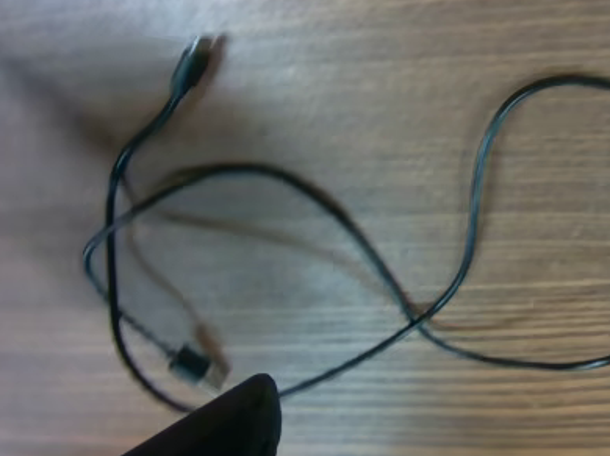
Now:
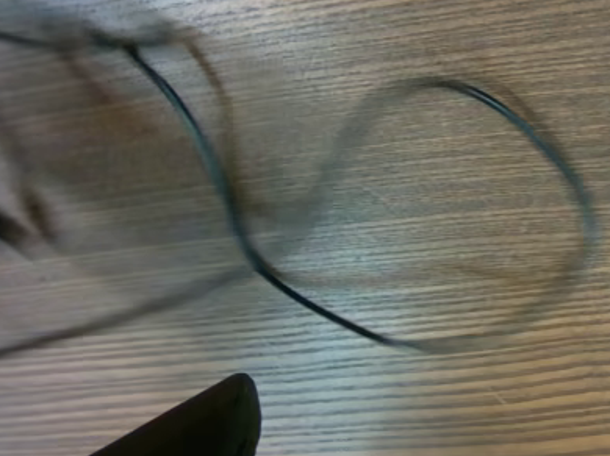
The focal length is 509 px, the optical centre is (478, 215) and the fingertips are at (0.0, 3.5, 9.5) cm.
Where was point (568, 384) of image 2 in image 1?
[603, 393]
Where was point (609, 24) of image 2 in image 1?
out of view
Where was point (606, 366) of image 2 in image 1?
out of view
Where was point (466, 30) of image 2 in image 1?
[540, 30]
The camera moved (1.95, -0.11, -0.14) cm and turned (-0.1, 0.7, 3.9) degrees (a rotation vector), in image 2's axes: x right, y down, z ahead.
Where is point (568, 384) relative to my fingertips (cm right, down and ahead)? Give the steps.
In image 1: (603, 393)
Lens distortion: small
Without the rotation = (603, 393) rotated by (0.1, -0.7, -3.9) degrees = (608, 383)
Parallax in x = 608 - 568 = 40 px
Pixels from centre = 608 - 478 = 130 px
Depth = (focal length × move right - pixels from centre × move ahead) / parallax = (509 × 1.95 - 130 × (-0.14)) / 40 = (992.55 - (-18.2)) / 40 = 1010.75 / 40 = 25.3 cm
Right of the camera = (x - centre x) × depth / focal length = (568 - 478) × 25.3 / 509 = 4.5 cm
Down from the camera = (y - centre y) × depth / focal length = (384 - 215) × 25.3 / 509 = 8.4 cm
From the fingertips = (right, down, depth) - fingertips = (4.5, 8.4, 25.3) - (0.0, 3.5, 9.5) = (4.5, 4.9, 15.8) cm
Between the fingers? no
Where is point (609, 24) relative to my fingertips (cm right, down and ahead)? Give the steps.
In image 1: out of view, so can't triangulate
Depth ≈ 17.6 cm
Right of the camera = (x - centre x) × depth / focal length = (609 - 478) × 17.6 / 509 = 4.5 cm
Down from the camera = (y - centre y) × depth / focal length = (24 - 215) × 17.6 / 509 = -6.6 cm
From the fingertips = (right, down, depth) - fingertips = (4.5, -6.6, 17.6) - (0.0, 3.5, 9.5) = (4.5, -10.1, 8.1) cm
Between the fingers? no
